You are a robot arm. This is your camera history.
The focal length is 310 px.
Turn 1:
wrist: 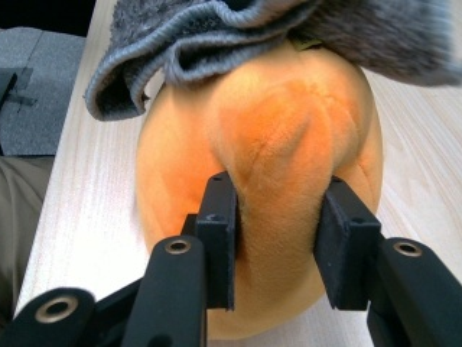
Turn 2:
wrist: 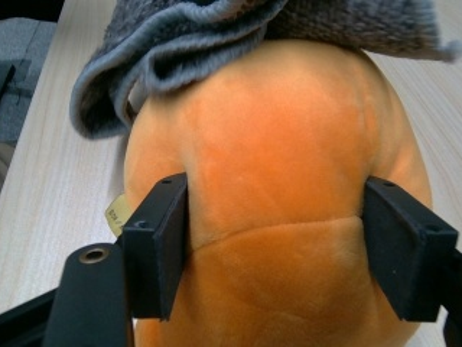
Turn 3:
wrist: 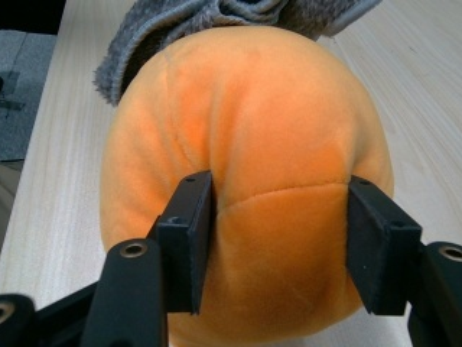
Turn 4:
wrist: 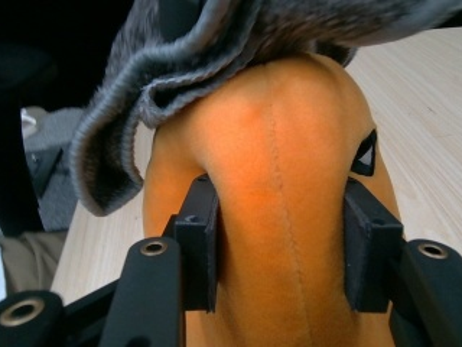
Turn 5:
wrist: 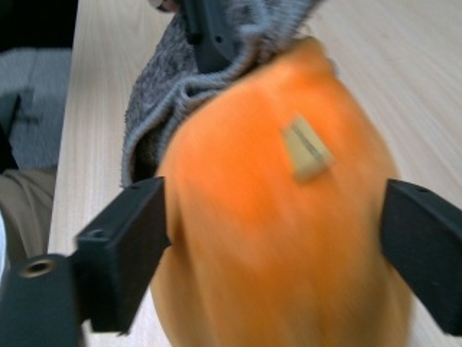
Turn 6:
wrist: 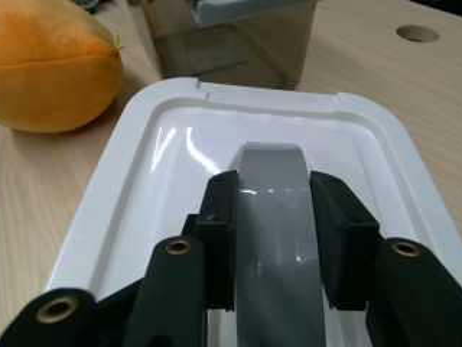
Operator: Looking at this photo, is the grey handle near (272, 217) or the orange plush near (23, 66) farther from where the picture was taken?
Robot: The orange plush
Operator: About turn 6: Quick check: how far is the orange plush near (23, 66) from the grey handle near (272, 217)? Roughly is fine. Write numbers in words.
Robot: Two hundred eleven millimetres
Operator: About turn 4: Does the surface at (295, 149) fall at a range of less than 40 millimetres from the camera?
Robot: No
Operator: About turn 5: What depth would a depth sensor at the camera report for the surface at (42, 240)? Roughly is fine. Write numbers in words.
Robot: Three hundred three millimetres
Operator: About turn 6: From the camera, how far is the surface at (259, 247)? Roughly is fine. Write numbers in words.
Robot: Eighty-four millimetres
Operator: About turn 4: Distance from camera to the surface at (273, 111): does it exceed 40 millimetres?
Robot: Yes
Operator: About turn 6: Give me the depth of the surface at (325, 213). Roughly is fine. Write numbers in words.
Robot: Eighty-three millimetres
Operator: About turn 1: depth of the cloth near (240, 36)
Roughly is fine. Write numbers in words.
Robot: Eighty-four millimetres
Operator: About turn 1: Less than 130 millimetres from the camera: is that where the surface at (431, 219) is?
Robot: No
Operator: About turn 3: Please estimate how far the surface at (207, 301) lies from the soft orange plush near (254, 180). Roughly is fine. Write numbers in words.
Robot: Thirty-seven millimetres
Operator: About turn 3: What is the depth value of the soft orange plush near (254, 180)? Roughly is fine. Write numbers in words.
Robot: Eighty-three millimetres
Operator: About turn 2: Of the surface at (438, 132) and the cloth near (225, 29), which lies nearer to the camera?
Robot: The cloth near (225, 29)
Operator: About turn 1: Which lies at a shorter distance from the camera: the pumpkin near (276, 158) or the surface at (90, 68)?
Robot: The pumpkin near (276, 158)
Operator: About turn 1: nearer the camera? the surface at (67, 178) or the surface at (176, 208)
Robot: The surface at (176, 208)
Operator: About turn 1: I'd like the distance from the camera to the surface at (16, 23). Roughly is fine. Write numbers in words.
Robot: One thousand two hundred nine millimetres
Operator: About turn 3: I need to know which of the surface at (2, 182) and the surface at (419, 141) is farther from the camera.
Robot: The surface at (2, 182)
